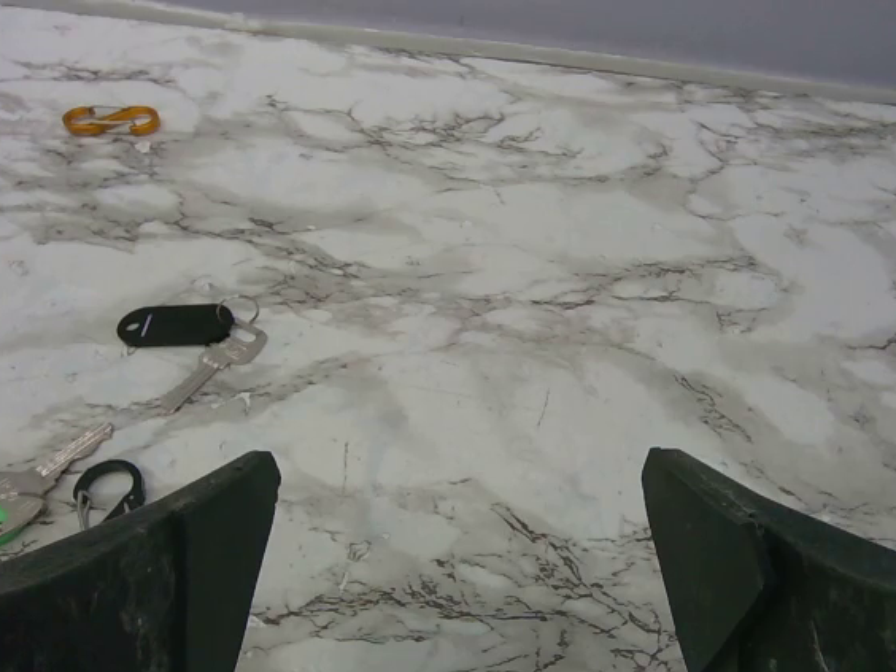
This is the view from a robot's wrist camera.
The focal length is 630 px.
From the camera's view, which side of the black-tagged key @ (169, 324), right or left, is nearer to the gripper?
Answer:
Right.
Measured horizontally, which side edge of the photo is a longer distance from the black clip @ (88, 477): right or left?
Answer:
Right.
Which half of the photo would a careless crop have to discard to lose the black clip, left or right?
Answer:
Left.
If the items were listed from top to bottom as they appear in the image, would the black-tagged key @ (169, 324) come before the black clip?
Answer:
Yes.
